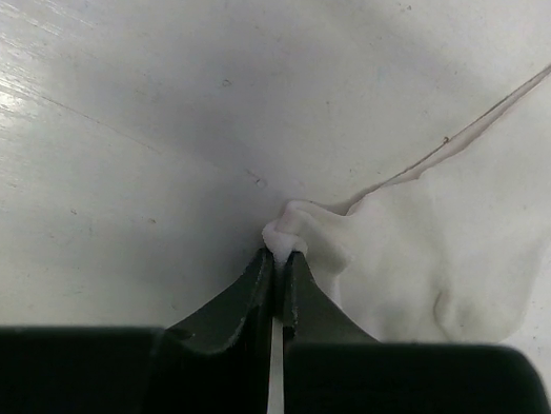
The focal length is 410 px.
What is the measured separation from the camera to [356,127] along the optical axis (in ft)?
0.461

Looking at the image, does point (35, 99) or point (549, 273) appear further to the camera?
point (549, 273)

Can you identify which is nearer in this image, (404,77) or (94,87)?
(94,87)

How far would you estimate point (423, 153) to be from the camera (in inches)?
6.09

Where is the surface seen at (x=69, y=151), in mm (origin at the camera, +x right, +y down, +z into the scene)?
(-56, -15, 115)

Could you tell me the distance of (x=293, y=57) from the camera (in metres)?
0.122

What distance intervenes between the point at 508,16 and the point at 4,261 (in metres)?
0.181

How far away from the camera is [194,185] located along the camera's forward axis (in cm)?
13.1

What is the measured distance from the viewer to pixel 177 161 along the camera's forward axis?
12.6 centimetres

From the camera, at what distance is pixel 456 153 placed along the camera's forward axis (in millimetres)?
160

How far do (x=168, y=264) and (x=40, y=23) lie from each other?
0.255ft

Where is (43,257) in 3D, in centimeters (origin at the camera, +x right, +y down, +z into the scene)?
(-6.9, 1.5, 12.6)

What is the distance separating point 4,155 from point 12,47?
0.027 m

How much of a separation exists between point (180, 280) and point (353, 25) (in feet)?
0.332

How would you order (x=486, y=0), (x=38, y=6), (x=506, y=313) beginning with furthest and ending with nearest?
(x=506, y=313) > (x=486, y=0) > (x=38, y=6)

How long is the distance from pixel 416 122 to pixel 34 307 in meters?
0.143

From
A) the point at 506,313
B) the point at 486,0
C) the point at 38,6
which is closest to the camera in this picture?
the point at 38,6

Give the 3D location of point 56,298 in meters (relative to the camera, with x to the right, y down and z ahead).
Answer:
(-0.069, 0.029, 0.133)

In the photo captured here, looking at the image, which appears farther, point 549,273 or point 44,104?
point 549,273

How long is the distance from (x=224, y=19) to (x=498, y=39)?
9.9 centimetres

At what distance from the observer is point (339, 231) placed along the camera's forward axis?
0.507ft

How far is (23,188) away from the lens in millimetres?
115

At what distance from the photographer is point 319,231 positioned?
15.0cm
